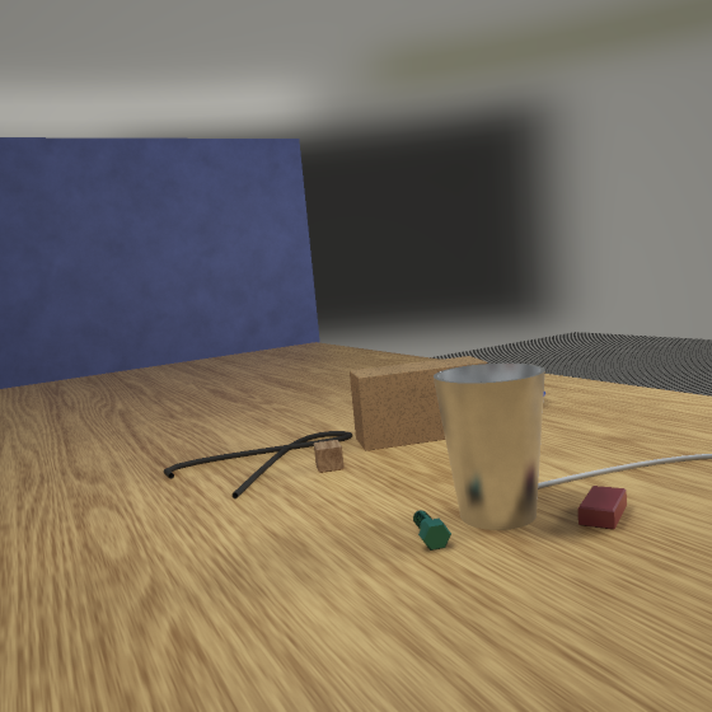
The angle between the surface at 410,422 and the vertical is 0 deg.
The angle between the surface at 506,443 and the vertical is 6 deg.
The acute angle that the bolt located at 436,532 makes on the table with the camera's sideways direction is 78 deg.
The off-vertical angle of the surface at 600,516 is 2 deg.
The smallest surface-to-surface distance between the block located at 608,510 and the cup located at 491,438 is 0.03 meters.
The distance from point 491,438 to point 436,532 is 0.07 meters.
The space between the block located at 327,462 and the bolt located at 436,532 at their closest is 0.17 meters.
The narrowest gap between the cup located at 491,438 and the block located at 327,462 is 0.16 meters.
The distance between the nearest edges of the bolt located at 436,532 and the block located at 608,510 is 0.09 meters.
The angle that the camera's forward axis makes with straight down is 82 deg.
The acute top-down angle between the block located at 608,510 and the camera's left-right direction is 58 deg.
